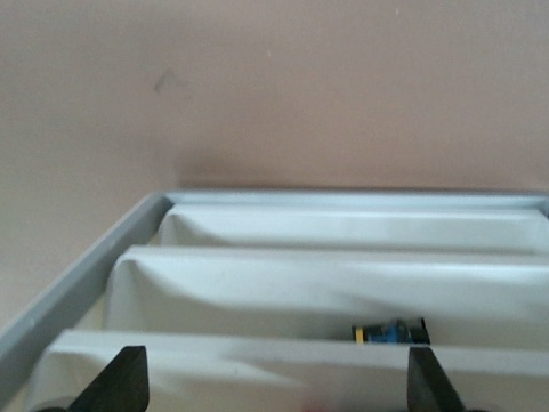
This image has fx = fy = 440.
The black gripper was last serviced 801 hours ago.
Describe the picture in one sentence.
Black gripper fingers reach toward a row of white bins in a grey frame, one of which holds a small black, blue and yellow object, with a plain pinkish-brown surface behind.
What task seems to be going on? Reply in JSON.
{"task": "picking a small item from or placing it into a white bin"}
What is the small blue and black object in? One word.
Bin
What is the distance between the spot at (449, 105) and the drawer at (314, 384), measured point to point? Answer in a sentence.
I get 18.8 cm.
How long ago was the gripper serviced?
The gripper was last serviced 801 hours ago.
